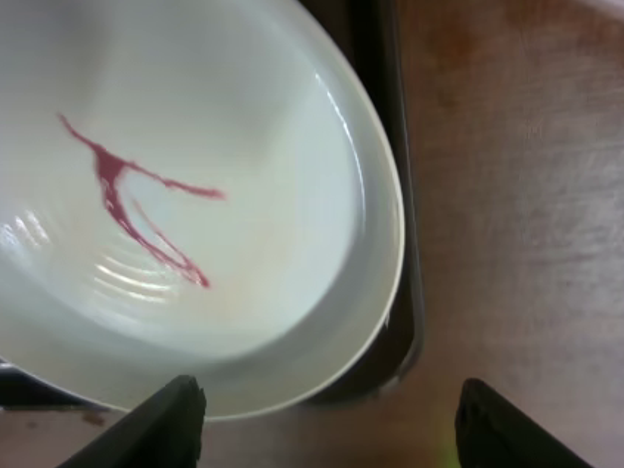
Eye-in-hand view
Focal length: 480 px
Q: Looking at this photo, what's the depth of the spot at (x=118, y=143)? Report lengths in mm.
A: around 167 millimetres
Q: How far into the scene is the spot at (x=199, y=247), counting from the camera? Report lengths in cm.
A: around 18.3 centimetres
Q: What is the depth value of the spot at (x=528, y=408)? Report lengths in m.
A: around 0.202 metres
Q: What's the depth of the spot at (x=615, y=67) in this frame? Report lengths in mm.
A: around 129 millimetres
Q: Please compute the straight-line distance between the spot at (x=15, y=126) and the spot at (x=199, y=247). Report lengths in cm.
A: around 7.6 centimetres
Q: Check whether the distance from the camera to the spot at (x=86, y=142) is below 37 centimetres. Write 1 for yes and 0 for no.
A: 1
